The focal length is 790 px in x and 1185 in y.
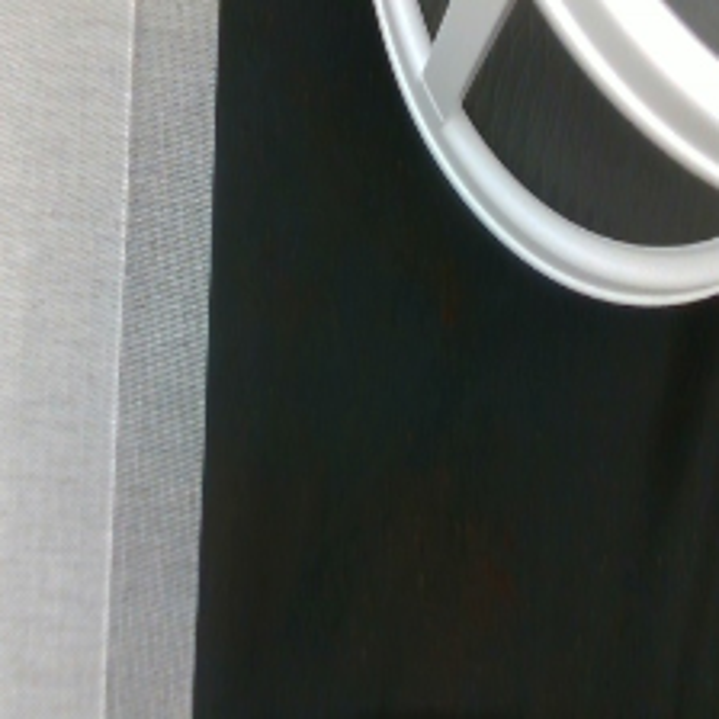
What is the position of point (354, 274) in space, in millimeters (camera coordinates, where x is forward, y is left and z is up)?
(407, 9, 30)

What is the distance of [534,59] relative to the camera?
0.405 metres

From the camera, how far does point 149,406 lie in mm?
392

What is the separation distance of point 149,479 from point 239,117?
0.426 feet

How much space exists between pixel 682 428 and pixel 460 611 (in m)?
0.136

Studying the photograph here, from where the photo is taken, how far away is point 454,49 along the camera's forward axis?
336 mm

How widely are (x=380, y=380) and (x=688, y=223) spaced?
6.64 inches

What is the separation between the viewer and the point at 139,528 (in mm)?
390

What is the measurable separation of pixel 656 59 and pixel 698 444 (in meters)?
0.228

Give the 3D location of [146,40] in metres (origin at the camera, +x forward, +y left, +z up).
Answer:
(0.399, 0.113, 0.107)

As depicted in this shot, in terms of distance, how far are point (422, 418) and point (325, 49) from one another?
0.137m

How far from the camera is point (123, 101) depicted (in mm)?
397

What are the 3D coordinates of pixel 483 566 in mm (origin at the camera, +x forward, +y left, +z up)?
(408, -58, -71)

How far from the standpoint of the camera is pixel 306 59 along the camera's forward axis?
0.408 meters

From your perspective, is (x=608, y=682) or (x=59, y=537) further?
(x=608, y=682)

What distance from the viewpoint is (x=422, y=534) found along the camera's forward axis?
405mm

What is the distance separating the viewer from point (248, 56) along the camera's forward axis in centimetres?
40.5

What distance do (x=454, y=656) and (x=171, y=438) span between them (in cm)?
16.1

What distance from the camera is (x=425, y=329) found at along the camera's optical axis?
1.344 feet

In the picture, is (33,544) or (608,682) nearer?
(33,544)
